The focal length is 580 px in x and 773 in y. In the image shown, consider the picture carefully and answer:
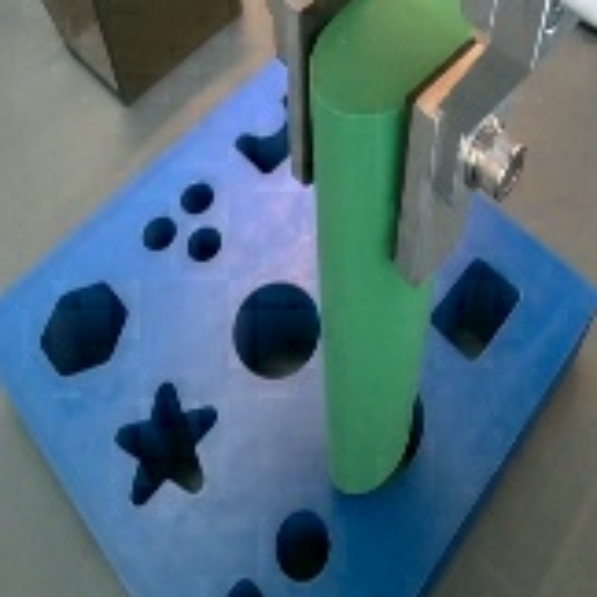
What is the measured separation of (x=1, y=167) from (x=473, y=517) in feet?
1.203

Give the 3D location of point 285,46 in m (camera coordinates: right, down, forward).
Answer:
(-0.003, -0.044, 0.136)

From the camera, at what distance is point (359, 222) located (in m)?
0.139

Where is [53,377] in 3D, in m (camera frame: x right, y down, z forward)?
(-0.118, 0.029, 0.284)

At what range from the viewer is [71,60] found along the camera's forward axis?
477 millimetres

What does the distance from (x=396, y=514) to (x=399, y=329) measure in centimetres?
9.3

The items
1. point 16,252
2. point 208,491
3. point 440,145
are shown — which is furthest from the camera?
point 16,252

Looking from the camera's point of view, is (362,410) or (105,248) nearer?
(362,410)

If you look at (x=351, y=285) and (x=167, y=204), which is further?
(x=167, y=204)

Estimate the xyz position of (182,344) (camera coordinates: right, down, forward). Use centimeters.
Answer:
(-5.6, 1.7, 28.7)

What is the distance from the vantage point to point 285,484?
0.824 ft

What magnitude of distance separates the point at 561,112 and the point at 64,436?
36.4 cm

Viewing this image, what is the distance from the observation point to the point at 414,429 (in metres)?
0.277

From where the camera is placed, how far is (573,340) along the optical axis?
0.271 metres

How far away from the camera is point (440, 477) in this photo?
247 mm

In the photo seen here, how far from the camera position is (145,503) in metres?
0.252

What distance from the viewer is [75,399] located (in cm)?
27.8

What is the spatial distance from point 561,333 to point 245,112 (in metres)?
0.208

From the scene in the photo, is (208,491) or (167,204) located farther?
(167,204)

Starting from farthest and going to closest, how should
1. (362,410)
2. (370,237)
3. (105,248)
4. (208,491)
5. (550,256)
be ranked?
(105,248)
(550,256)
(208,491)
(362,410)
(370,237)

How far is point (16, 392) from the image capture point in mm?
282

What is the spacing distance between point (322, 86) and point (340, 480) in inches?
5.77

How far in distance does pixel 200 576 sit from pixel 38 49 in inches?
15.19
